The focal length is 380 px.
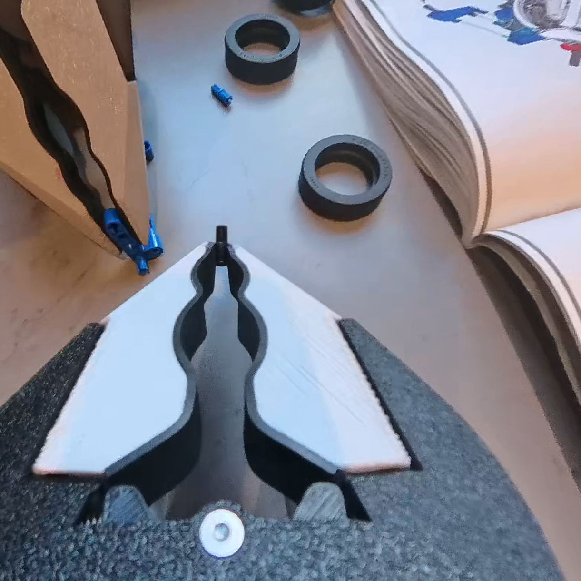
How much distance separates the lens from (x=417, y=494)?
65 millimetres

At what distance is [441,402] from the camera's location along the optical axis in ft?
0.269

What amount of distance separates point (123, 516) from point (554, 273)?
163 mm

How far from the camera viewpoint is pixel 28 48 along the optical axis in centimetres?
14.7

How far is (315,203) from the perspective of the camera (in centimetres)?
18.9

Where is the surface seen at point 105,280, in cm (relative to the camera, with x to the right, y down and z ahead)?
(-8.7, -0.5, 16.8)

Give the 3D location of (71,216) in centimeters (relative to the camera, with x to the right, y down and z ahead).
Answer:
(-9.0, -3.0, 14.3)

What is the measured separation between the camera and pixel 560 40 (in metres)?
0.201

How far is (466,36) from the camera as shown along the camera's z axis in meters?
0.206

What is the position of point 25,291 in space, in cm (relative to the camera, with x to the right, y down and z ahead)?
(-12.4, 0.0, 16.0)

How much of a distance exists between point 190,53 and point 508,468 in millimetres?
264

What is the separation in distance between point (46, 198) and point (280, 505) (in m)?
0.149

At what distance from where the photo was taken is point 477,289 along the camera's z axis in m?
0.190

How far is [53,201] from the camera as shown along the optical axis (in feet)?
0.452

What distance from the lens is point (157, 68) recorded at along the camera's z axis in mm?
220
